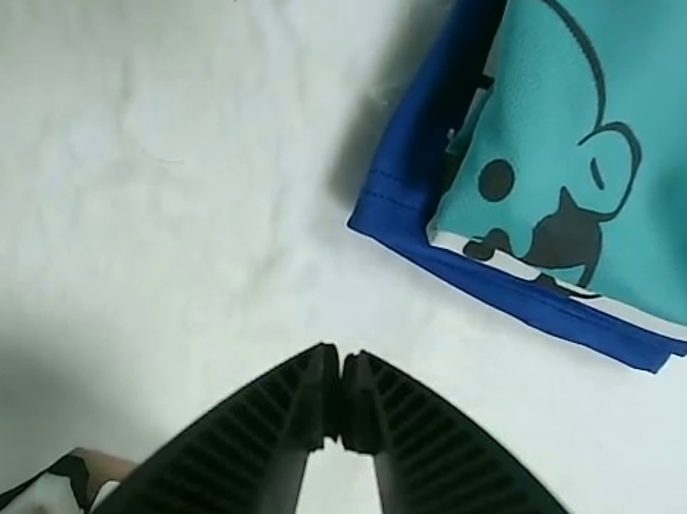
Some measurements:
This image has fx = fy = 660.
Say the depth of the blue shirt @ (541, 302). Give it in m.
Its depth is about 0.219 m.
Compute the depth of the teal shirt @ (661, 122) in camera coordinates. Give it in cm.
The camera is 18.0 cm from the teal shirt @ (661, 122).
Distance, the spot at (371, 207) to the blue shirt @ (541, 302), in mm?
They're about 66 mm apart.
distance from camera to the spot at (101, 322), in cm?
Around 23.8 cm.
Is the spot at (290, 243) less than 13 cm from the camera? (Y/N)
N
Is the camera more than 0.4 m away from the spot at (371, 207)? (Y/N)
N
